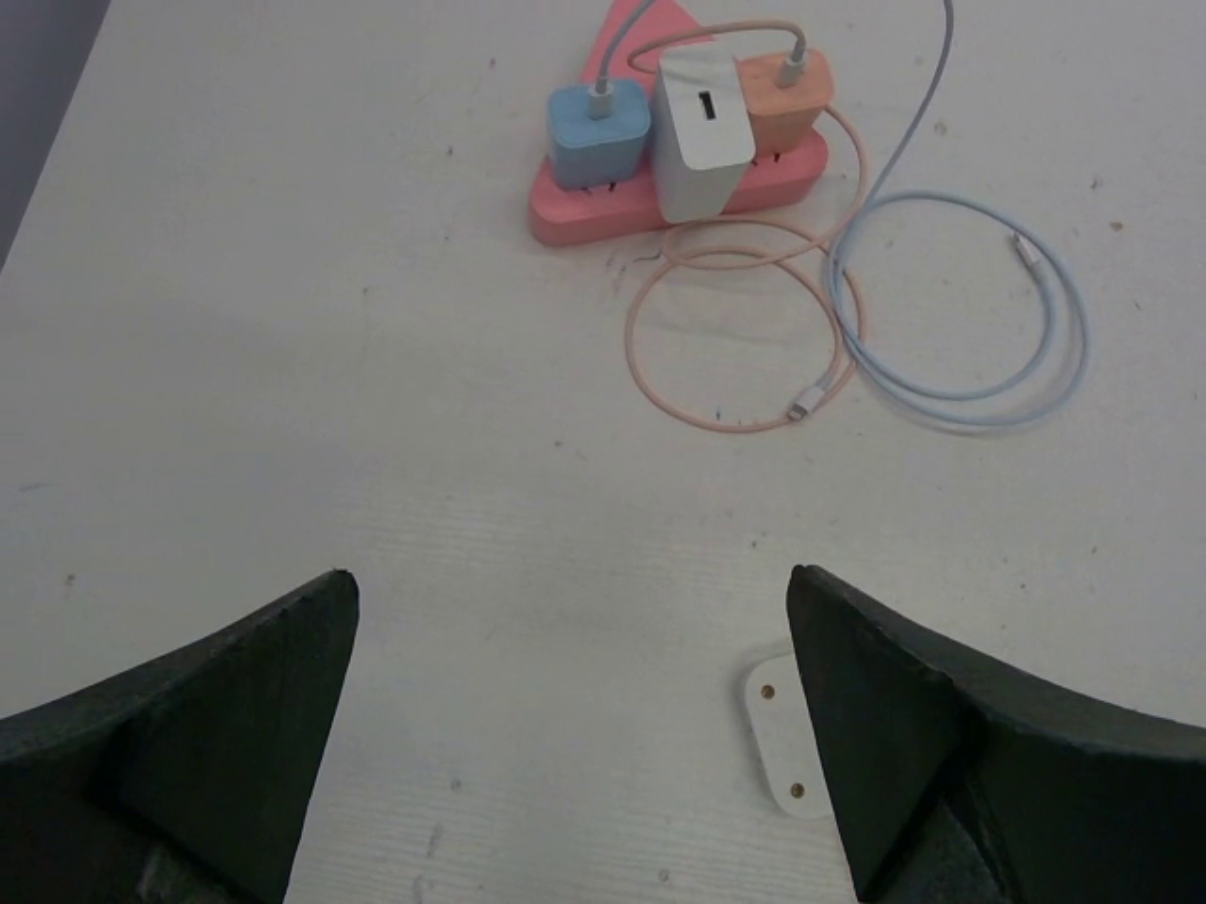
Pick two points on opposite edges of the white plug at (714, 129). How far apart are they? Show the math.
True size ~ 4.2 cm
Edge pixels: (654, 138), (749, 124)
Size in the image = sqrt((749 - 654)**2 + (138 - 124)**2) = 96 px
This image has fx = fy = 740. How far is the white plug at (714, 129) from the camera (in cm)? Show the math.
Distance from the camera = focal length * true size / size in the image = 740 * 4.2 / 96 = 32.4 cm
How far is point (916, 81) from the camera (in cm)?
41.2
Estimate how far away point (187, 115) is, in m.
0.38
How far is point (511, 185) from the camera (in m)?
0.38
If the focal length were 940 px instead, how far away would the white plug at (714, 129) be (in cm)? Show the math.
Distance from the camera = focal length * true size / size in the image = 940 * 4.2 / 96 = 41.1 cm
